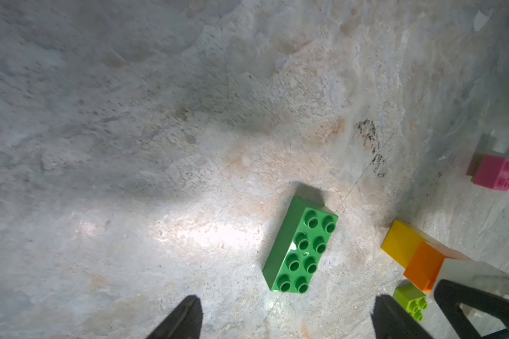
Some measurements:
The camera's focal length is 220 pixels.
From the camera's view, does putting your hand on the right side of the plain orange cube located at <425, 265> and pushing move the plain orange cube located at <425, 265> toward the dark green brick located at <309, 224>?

yes

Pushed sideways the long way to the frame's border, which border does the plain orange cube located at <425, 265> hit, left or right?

left

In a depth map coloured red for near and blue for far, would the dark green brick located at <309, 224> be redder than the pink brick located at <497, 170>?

yes

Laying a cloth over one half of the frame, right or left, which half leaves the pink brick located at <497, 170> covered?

right

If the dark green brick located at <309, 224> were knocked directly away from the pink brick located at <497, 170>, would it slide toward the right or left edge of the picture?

left

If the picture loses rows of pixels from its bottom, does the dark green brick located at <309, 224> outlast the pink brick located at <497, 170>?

no

